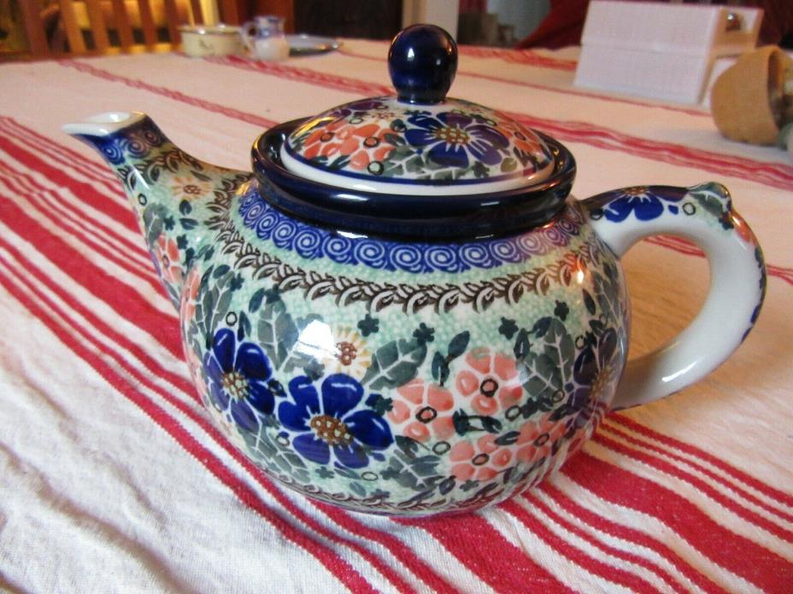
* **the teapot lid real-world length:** 9.2cm.
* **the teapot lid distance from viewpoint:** 35.9cm.
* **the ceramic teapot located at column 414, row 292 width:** 21.3cm.
